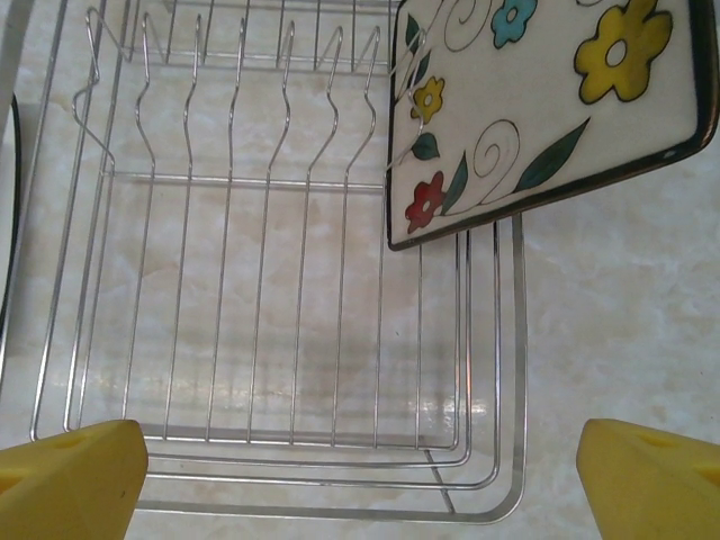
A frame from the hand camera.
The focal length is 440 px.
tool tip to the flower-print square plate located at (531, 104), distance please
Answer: About 20.7 centimeters.
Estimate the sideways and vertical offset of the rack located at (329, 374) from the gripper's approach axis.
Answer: Left by 2.4 centimeters and down by 14.7 centimeters.
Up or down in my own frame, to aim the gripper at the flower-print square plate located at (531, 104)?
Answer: Up.
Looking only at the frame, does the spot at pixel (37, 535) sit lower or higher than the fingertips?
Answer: Lower.
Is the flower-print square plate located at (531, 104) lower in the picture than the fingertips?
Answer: No.
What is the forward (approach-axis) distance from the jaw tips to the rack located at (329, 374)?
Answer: About 20.8 centimeters.
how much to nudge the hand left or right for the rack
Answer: Left by 2.4 centimeters.
